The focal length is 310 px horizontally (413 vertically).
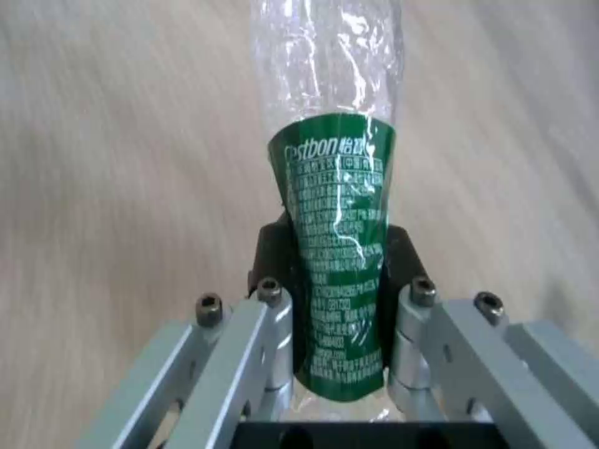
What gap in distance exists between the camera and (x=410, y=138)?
45.2cm

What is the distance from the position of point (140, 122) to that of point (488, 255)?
0.515m

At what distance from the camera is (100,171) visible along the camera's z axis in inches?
9.90

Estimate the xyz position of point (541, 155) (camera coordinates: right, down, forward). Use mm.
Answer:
(517, -113, 643)

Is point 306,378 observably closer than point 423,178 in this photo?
Yes

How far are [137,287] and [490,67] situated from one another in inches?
25.56

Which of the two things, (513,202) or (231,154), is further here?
(513,202)

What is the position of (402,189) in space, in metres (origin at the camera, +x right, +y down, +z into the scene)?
(0.148, -0.039, 0.437)

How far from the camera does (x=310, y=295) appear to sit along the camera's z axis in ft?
0.333

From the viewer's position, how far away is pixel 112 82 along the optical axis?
0.842ft

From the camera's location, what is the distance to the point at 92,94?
24.9cm

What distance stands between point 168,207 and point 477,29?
0.593m

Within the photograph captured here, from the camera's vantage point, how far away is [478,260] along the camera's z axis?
483mm

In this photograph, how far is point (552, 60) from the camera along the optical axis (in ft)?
2.336

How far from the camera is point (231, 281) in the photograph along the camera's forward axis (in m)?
0.308

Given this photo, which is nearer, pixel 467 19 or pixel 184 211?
pixel 184 211

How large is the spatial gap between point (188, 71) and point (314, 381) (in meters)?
0.264

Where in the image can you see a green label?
[336,249]
